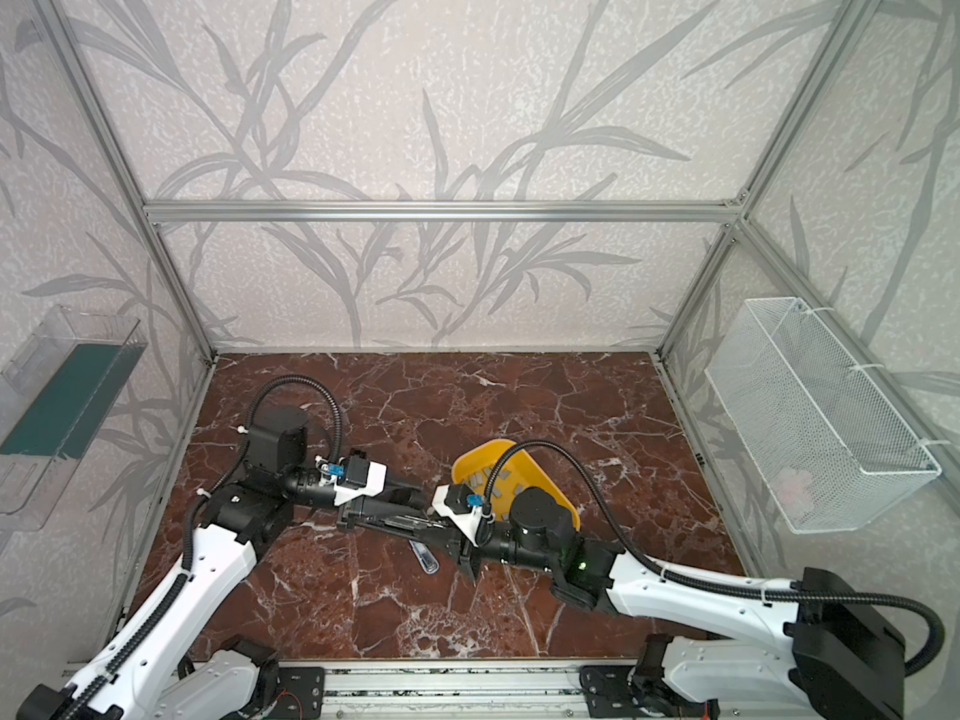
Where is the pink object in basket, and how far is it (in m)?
(795, 487), 0.745 m
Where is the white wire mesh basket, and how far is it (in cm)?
(853, 468), 60.9 cm
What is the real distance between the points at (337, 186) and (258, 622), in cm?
81.9
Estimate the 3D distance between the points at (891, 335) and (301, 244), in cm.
102.7
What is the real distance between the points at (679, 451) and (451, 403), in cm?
51.3
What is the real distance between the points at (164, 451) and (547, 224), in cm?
98.0
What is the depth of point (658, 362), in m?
1.26
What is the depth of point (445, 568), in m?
0.89
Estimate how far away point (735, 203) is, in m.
0.95
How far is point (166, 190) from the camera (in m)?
0.94
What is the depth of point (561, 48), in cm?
77.6
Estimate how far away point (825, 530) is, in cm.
72.4
